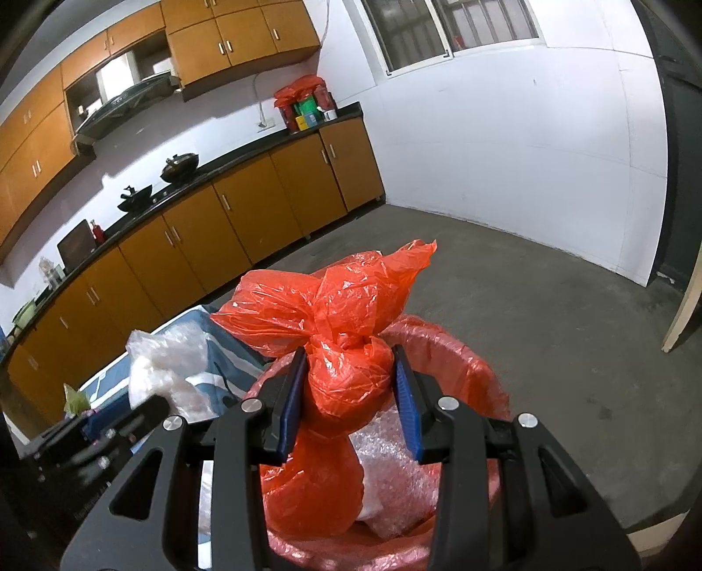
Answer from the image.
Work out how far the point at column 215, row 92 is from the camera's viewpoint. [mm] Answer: 1593 mm
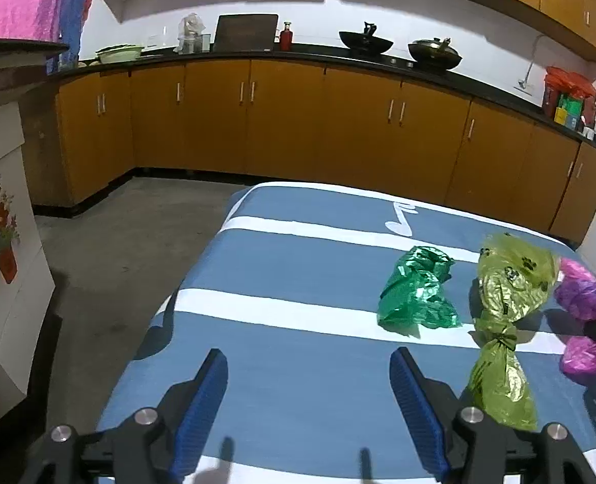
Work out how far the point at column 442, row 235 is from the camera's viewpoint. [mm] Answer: 367 mm
